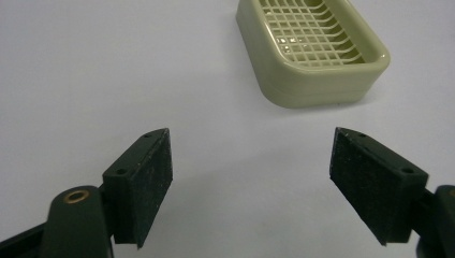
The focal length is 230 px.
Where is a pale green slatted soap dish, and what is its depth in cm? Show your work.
Location: (320, 56)
Endpoints: (249, 53), (389, 53)
Apparent size = 389 - 249 = 140 px
True size: about 9.7 cm
Distance from the camera = focal length * true size / apparent size = 230 * 9.7 / 140 = 15.9 cm
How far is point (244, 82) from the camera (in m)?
0.175
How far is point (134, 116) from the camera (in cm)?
15.0
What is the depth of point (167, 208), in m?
0.123
